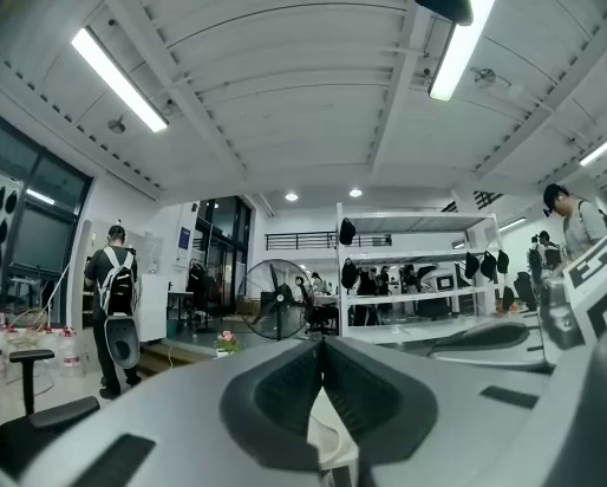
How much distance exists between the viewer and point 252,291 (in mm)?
1755

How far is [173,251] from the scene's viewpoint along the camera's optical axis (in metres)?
3.32

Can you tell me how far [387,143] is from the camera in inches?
70.35

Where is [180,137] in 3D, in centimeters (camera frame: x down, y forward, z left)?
(-134.7, 187.7, 159.0)

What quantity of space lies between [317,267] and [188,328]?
18.164 ft

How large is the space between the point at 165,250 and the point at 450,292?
4.55 m

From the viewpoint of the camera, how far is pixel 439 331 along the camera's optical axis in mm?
1347

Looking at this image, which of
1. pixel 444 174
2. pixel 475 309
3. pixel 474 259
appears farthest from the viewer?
pixel 444 174

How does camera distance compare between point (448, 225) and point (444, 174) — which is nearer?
point (448, 225)

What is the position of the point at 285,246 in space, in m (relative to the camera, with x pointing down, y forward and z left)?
(0.133, 8.266, 0.855)

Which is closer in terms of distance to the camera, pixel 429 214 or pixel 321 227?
pixel 429 214

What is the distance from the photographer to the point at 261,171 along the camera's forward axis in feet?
8.77

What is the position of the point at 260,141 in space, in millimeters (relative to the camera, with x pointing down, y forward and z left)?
(-1296, 2089, 562)

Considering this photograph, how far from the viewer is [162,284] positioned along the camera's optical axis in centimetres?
259.0

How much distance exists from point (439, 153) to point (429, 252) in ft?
5.36

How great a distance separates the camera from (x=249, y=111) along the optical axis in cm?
165.5

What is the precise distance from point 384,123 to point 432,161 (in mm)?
1246

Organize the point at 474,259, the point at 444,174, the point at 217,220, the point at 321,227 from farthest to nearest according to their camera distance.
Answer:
the point at 321,227 > the point at 217,220 > the point at 444,174 > the point at 474,259

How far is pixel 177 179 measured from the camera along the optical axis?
8.919ft

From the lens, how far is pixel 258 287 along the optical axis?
5.769 feet

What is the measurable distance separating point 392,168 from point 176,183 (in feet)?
12.01

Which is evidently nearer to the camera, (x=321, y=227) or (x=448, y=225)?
(x=448, y=225)

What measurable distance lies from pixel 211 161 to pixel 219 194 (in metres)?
0.61
